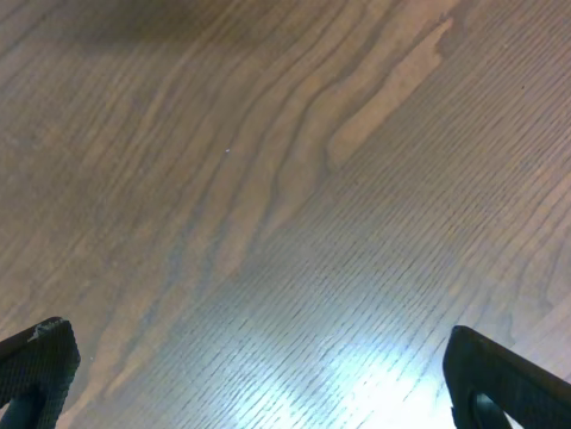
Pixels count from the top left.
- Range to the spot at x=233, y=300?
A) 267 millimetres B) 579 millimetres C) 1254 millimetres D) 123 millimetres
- A
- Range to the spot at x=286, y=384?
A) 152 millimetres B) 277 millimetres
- B
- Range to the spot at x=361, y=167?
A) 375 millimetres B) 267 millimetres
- B
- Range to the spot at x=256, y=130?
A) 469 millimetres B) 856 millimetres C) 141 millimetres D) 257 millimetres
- D
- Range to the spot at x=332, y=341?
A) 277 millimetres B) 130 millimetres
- A
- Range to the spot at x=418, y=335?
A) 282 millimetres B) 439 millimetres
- A
